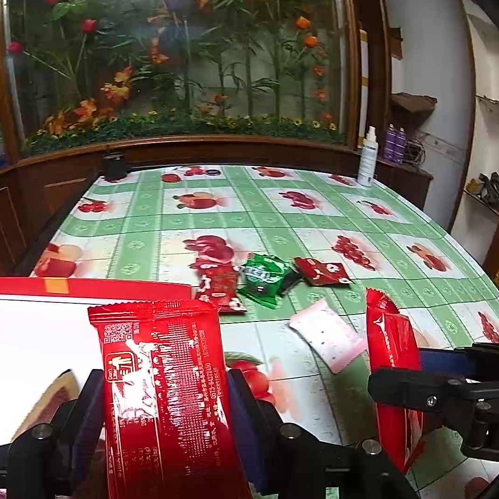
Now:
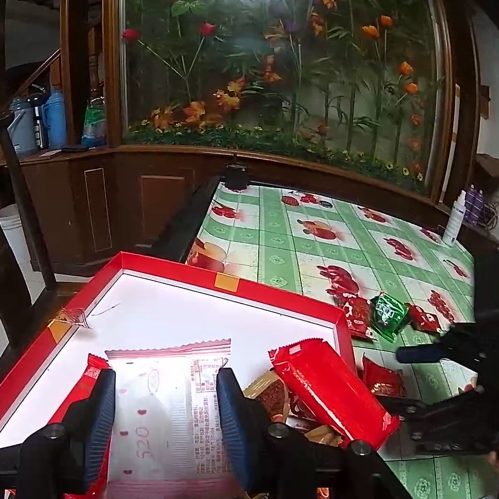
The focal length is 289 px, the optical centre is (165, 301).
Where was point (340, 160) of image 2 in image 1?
[243, 127]
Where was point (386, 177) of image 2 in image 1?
[295, 133]
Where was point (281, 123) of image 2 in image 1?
[175, 103]
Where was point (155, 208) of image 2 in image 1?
hidden
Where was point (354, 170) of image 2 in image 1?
[259, 133]
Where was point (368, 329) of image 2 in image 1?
[234, 300]
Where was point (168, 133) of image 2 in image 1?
[64, 137]
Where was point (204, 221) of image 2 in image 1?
[63, 223]
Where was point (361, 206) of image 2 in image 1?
[256, 166]
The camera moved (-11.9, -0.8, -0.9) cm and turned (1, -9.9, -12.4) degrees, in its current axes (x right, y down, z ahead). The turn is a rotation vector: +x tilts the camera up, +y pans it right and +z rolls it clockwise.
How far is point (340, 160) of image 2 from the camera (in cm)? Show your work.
Match in image 1: (243, 127)
Lens distortion: too large to triangulate
Estimated depth ≈ 110.8 cm
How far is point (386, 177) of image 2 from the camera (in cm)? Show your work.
Match in image 1: (295, 133)
Lens distortion: too large to triangulate
Estimated depth ≈ 106.0 cm
